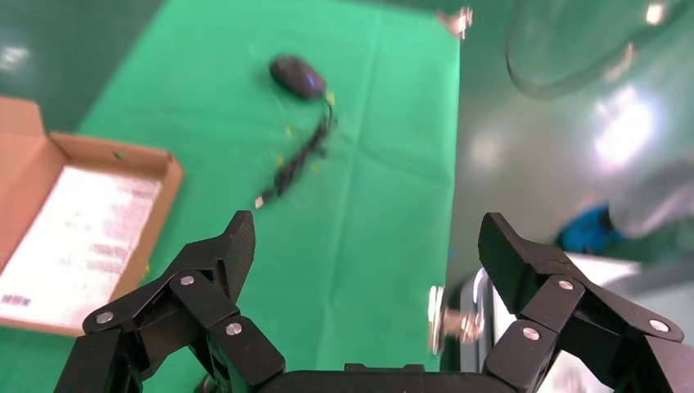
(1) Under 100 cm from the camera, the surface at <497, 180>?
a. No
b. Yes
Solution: b
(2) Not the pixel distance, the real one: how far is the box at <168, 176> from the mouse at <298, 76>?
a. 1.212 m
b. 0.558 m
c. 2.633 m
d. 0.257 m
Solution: d
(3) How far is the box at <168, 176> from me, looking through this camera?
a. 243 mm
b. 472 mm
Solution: b
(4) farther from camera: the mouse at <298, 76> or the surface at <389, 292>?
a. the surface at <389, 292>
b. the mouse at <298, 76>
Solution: b
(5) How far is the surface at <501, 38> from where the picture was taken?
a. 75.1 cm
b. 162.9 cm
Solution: a
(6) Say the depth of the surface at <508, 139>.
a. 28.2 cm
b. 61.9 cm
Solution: b
